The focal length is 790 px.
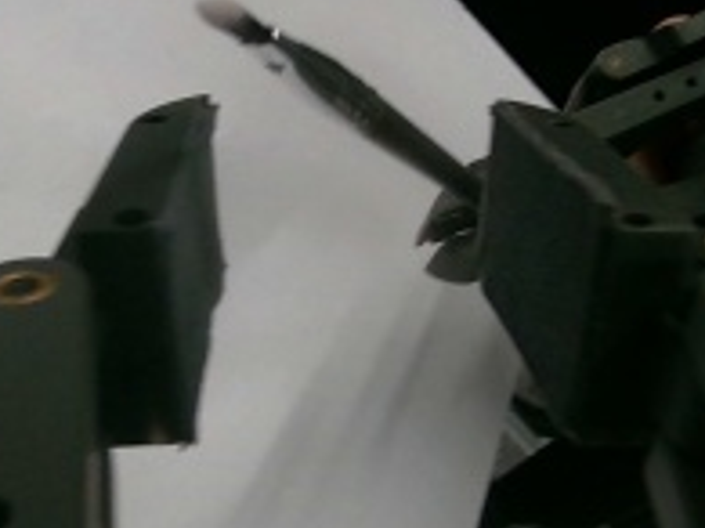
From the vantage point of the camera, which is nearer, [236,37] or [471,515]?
[471,515]

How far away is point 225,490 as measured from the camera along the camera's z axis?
0.207 metres

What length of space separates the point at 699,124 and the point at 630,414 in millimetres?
165

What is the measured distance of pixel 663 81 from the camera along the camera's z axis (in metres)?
0.219

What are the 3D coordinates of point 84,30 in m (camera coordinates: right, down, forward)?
(-0.091, -0.079, 0.259)

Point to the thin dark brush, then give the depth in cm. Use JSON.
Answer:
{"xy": [348, 92], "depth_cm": 36.1}

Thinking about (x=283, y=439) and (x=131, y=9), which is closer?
(x=283, y=439)

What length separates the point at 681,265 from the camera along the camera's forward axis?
0.083 m

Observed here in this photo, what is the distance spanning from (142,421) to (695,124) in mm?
195

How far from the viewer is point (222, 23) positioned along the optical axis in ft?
1.049

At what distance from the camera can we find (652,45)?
223 mm

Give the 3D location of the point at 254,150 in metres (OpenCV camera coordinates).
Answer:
(-0.037, -0.043, 0.291)

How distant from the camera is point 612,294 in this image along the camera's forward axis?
3.31 inches

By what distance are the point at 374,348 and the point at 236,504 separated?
9.0 cm

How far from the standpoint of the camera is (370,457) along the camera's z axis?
0.251m

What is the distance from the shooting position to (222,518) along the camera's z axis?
0.202 m

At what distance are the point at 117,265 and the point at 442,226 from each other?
123 mm

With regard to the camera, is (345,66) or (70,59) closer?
(70,59)
